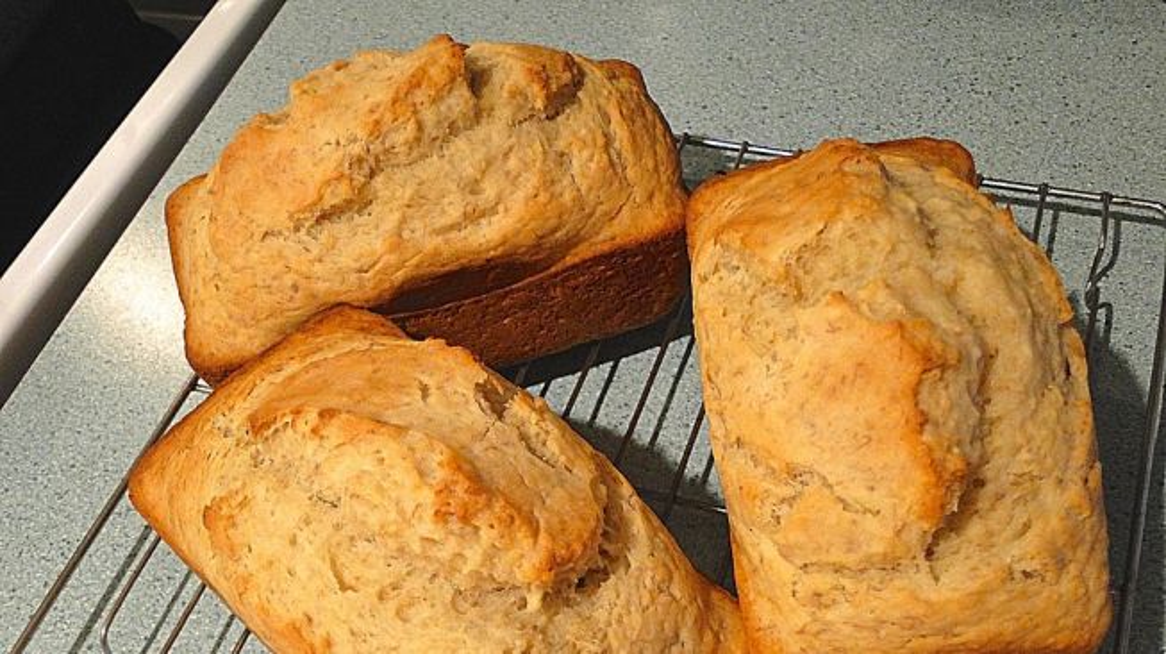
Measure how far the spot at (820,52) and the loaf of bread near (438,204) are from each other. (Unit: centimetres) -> Approximately 22.7 centimetres.
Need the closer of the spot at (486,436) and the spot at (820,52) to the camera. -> The spot at (486,436).
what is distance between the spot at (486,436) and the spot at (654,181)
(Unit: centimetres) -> Approximately 11.0 centimetres.
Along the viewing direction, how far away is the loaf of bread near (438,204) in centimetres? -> Approximately 54.6 centimetres.
